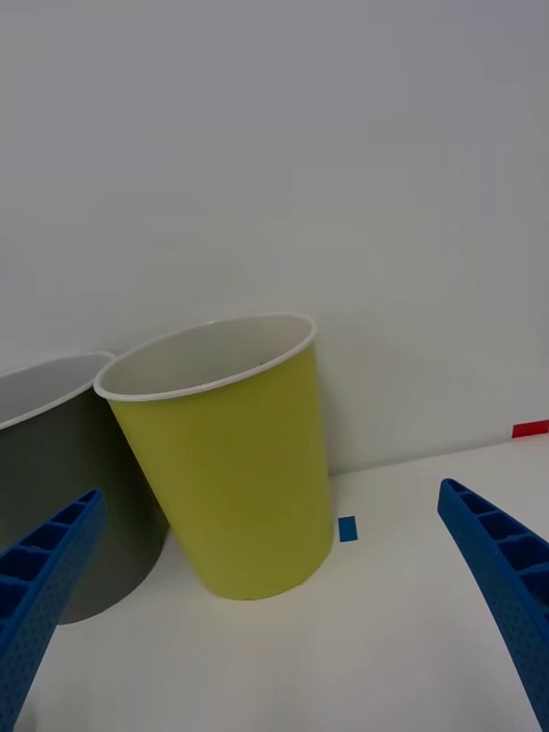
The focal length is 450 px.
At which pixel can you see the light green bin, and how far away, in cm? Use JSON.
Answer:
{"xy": [229, 480], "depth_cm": 36.6}

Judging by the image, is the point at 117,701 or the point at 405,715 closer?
the point at 405,715

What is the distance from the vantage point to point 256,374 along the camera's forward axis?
0.33 m

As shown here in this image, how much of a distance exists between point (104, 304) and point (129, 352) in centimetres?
8.7

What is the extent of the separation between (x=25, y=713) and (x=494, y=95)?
68.3cm

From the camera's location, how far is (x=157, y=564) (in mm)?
494

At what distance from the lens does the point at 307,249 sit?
18.78 inches

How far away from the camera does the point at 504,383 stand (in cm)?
52.8

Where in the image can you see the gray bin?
(101,543)

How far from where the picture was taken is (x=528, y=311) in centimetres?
49.6

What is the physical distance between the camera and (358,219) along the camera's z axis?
46.4cm

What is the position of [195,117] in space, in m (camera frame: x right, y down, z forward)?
(-0.076, -0.244, 0.435)

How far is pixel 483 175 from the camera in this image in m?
0.45

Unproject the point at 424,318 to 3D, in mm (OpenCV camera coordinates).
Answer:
(170, -54, 501)

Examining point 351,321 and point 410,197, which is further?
point 351,321

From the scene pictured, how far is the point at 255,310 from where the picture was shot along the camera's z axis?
0.50 meters

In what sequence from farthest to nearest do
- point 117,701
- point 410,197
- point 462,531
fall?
point 410,197 → point 117,701 → point 462,531

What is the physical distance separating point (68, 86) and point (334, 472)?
1.693 ft

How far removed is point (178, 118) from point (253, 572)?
0.44 metres
